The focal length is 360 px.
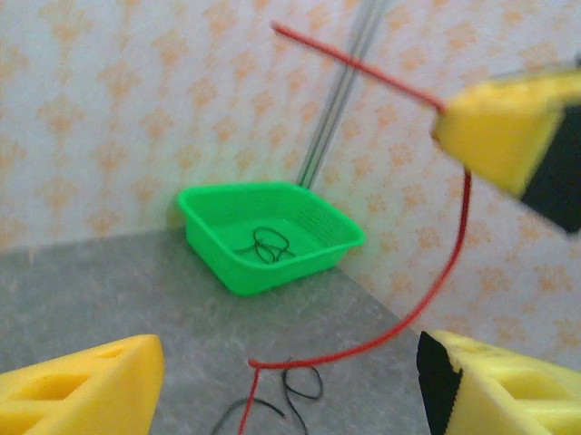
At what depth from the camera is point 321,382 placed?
1.740ft

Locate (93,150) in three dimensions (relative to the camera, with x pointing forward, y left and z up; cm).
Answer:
(55.4, 30.2, 10.6)

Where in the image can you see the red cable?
(448, 266)

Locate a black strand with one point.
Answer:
(304,381)

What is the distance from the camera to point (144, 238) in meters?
0.682

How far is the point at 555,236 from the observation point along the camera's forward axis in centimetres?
59.6

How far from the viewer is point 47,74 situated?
46.4 cm

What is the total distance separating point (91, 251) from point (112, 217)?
71mm

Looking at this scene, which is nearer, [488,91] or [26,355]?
[488,91]

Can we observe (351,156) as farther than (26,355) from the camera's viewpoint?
Yes

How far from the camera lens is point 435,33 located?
27.30 inches

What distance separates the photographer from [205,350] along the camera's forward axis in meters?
0.511

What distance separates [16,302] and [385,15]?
841 mm

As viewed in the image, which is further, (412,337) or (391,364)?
(412,337)

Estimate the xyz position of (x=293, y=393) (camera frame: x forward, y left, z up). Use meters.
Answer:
(0.498, -0.011, -0.246)

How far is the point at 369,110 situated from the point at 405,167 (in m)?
0.158

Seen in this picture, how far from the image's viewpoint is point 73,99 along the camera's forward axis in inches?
19.60

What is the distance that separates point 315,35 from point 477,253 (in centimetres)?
53.7

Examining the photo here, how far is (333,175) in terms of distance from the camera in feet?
2.935
